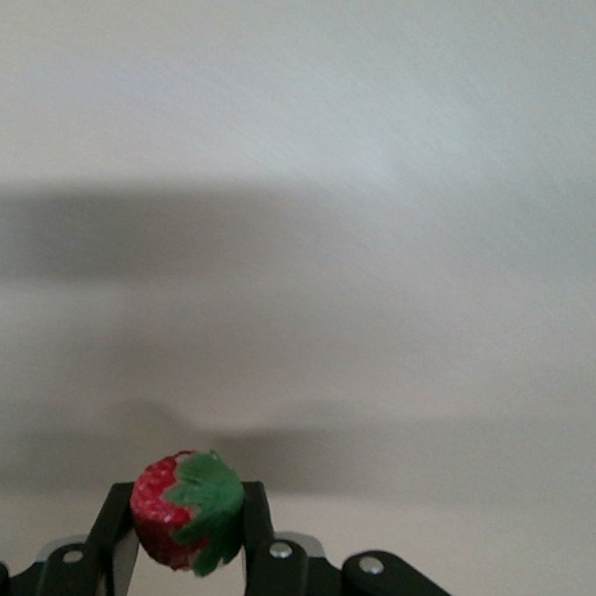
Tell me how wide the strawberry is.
About 2.9 cm, judging by the image.
